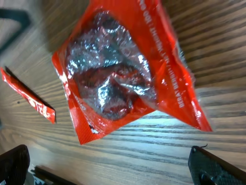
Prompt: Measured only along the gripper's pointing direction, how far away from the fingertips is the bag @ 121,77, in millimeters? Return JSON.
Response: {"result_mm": 33}

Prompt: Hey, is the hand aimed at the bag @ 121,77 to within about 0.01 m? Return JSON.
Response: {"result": false}

